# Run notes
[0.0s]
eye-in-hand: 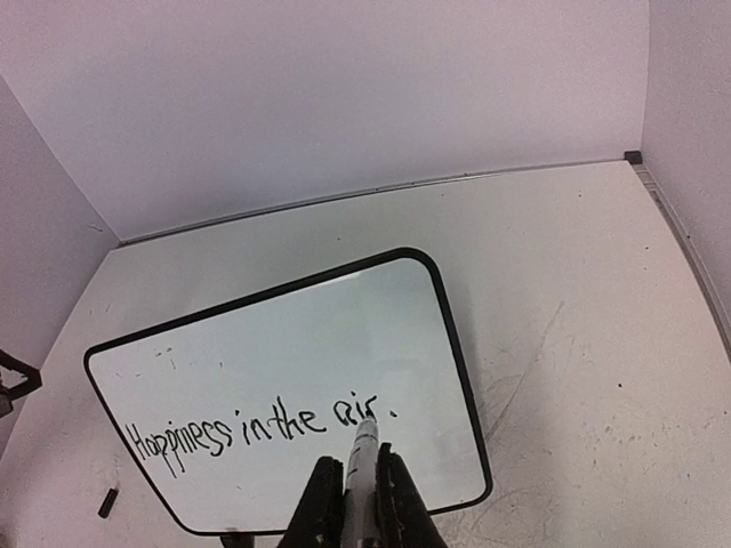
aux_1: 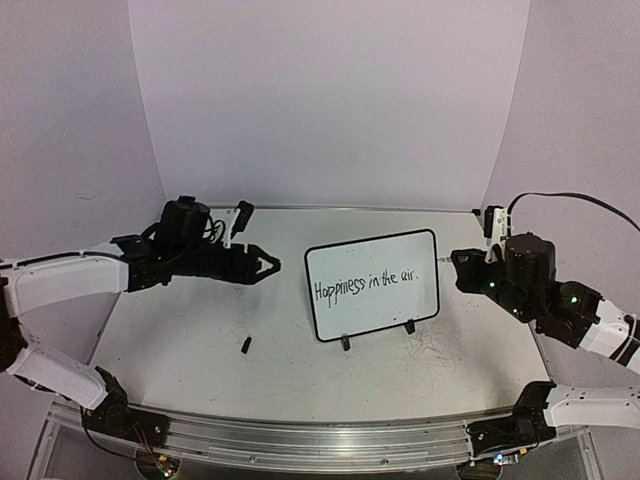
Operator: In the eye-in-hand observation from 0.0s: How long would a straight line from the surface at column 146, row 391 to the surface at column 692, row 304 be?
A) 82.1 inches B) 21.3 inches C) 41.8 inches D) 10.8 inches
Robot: B
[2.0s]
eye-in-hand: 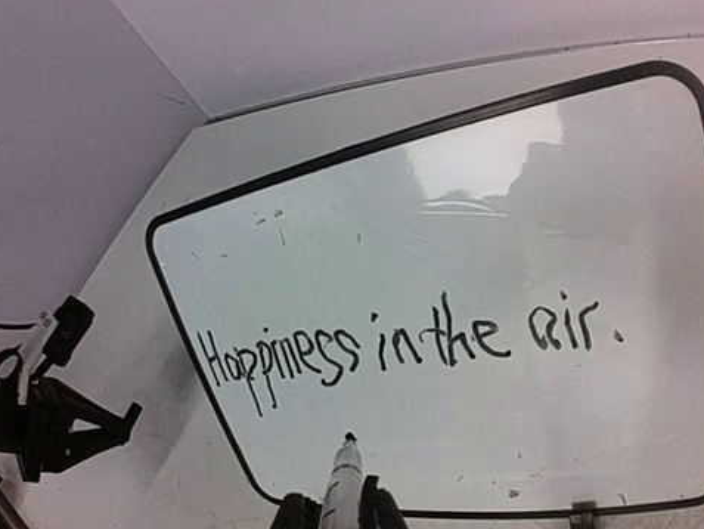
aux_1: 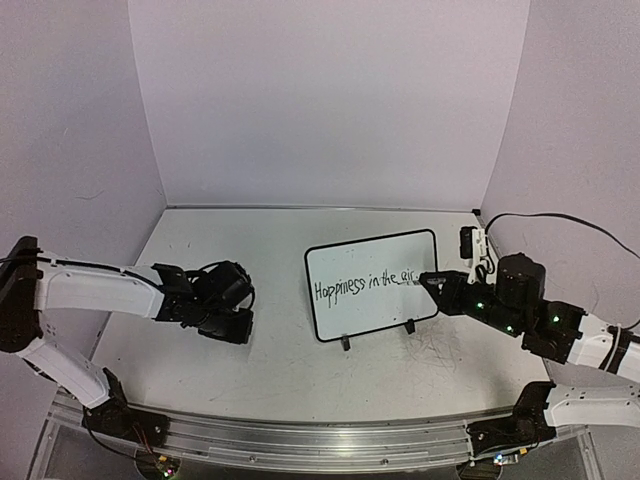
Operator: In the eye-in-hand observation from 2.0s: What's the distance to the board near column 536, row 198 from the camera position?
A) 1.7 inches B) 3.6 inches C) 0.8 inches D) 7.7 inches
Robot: D
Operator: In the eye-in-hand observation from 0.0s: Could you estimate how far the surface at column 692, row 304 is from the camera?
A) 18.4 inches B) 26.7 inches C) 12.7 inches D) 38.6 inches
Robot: C
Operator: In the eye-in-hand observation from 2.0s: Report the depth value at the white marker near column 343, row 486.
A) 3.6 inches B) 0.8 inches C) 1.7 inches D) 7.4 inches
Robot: A
